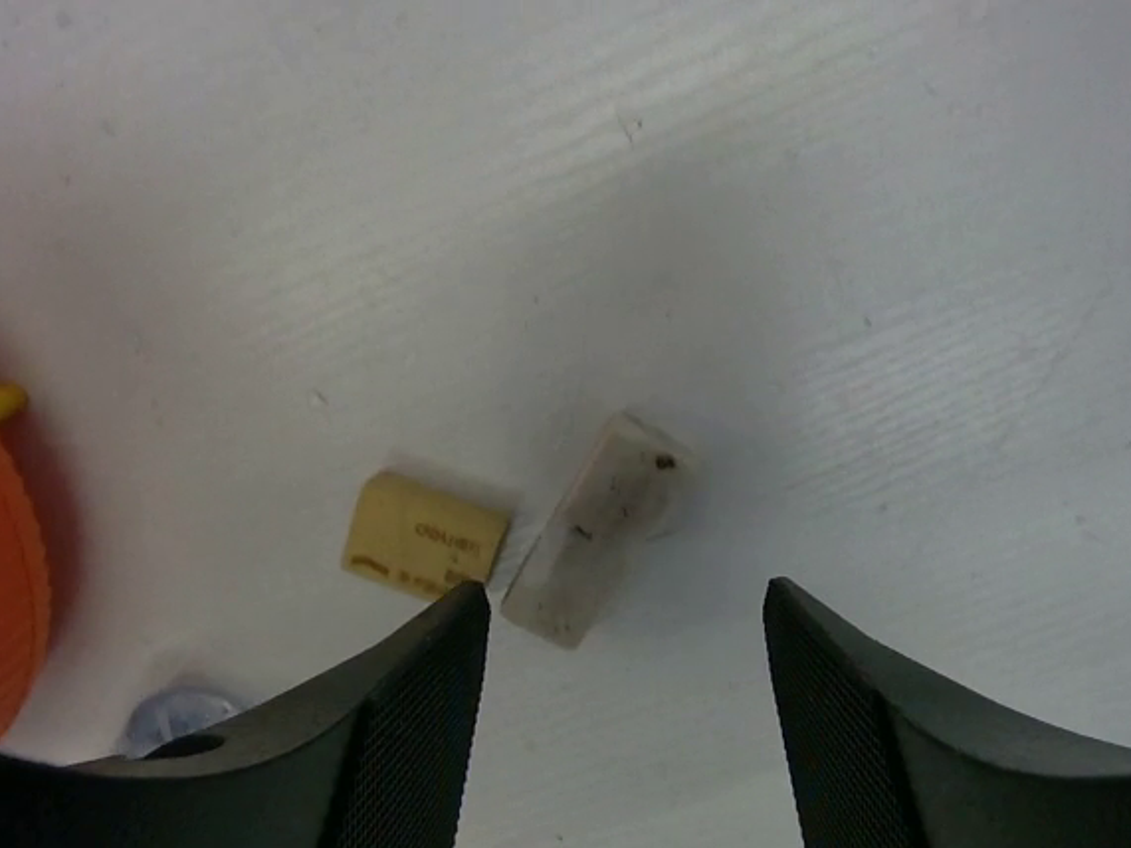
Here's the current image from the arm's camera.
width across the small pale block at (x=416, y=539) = 3.1 cm
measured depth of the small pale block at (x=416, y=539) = 17.0 cm
